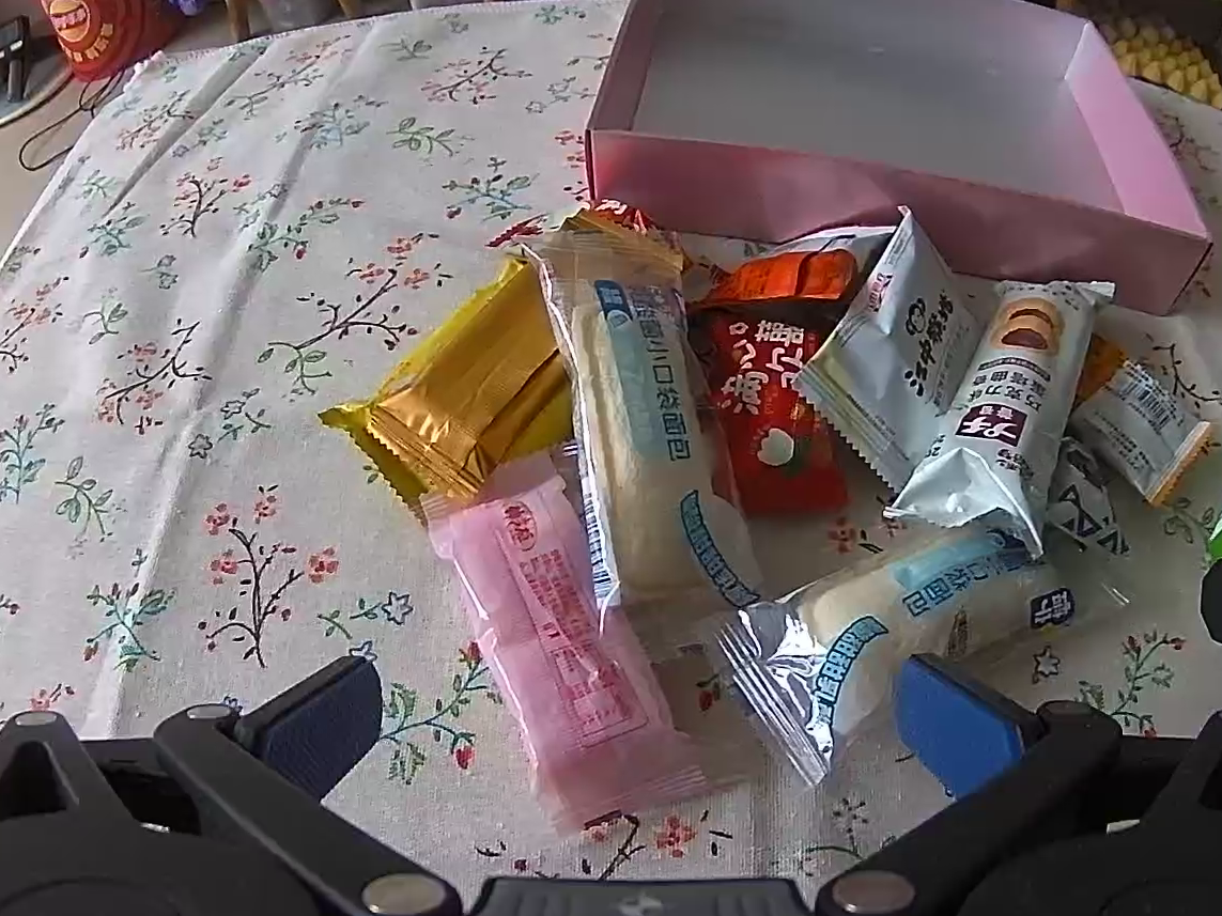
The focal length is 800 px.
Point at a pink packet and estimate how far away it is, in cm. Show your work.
Location: (581, 687)
Edges: (496, 673), (624, 619)
Size in pixels = sqrt((624 - 496)^2 + (673 - 619)^2) = 139 px
Physical size: about 3.4 cm
Depth = focal length * physical size / size in pixels = 800 * 3.4 / 139 = 19.6 cm
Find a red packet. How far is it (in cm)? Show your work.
Location: (777, 441)
Edges: (759, 318), (790, 511)
Size in pixels = sqrt((790 - 759)^2 + (511 - 318)^2) = 195 px
Physical size: about 5.9 cm
Depth = focal length * physical size / size in pixels = 800 * 5.9 / 195 = 24.2 cm
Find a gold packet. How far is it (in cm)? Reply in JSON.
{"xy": [480, 393], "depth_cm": 22.4}
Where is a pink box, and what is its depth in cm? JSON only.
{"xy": [777, 94], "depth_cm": 35.3}
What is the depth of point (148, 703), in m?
0.206
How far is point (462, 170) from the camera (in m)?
0.326
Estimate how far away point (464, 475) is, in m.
0.219
